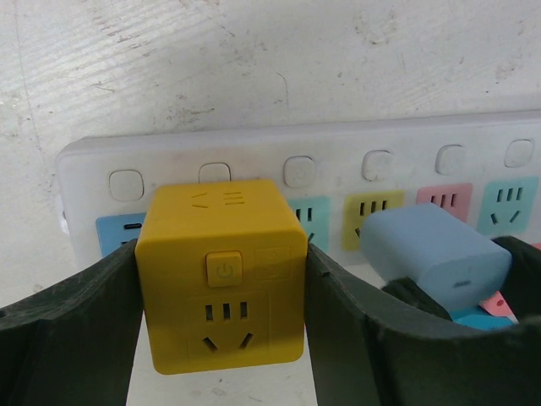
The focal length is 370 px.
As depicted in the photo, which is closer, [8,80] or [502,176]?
[8,80]

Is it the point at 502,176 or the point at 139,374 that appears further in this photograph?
the point at 139,374

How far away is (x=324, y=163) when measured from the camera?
7.30 inches

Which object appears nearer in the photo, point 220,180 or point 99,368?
point 99,368

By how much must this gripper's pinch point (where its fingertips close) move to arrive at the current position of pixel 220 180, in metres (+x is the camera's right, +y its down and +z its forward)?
(-0.006, -0.030, 0.028)

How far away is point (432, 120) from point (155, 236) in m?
0.17

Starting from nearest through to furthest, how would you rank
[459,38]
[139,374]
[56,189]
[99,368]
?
[99,368], [56,189], [459,38], [139,374]

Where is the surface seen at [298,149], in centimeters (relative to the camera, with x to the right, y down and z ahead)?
(1.3, -2.6, 18.0)

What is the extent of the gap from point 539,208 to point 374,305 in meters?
0.20

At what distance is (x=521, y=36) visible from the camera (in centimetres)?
22.1

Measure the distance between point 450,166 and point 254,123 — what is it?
0.353 feet

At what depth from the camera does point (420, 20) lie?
0.667 ft

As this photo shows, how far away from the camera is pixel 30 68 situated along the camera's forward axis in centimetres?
16.4

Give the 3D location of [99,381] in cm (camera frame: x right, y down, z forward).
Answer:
(-4.6, 4.8, 9.3)

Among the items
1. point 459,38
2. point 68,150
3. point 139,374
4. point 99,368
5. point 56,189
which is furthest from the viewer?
point 139,374

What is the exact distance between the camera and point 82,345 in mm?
83

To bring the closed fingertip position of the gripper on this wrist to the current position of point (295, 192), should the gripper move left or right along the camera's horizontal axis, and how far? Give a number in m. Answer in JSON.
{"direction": "right", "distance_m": 0.031}

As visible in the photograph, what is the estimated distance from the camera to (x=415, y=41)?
20.7 centimetres

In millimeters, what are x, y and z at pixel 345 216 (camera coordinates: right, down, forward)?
(39, 7, 198)

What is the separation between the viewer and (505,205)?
0.726ft

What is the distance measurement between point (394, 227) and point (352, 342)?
91 mm

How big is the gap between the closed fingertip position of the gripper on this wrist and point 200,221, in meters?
0.02

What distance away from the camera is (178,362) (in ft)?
0.44

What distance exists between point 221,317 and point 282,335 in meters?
0.03

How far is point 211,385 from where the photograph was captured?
10.25 inches

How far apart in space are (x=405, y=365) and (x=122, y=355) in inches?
3.54

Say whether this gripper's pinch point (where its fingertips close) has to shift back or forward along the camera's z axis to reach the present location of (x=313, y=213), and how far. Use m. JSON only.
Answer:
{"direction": "forward", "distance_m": 0.045}
